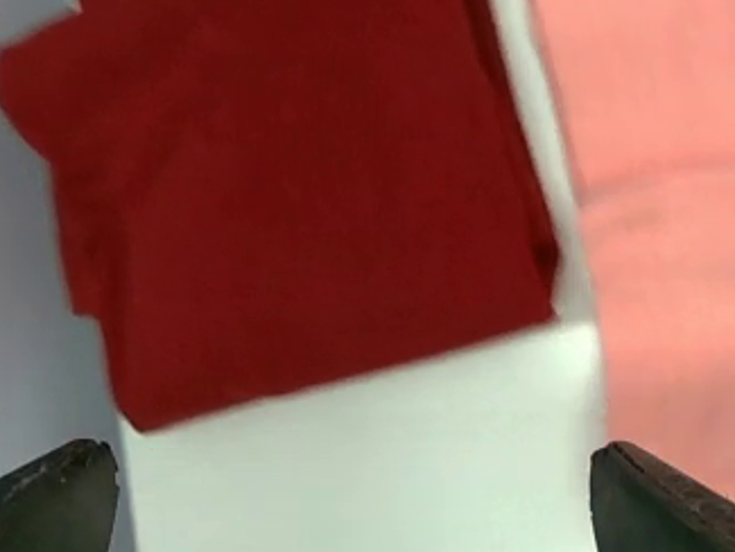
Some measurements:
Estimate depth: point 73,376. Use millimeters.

About 432mm

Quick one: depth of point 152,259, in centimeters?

About 37.8cm

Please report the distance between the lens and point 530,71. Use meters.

About 0.330m

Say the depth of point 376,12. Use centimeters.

About 32.7cm

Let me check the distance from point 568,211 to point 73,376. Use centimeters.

About 25.4cm

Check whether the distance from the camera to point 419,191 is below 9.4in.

No

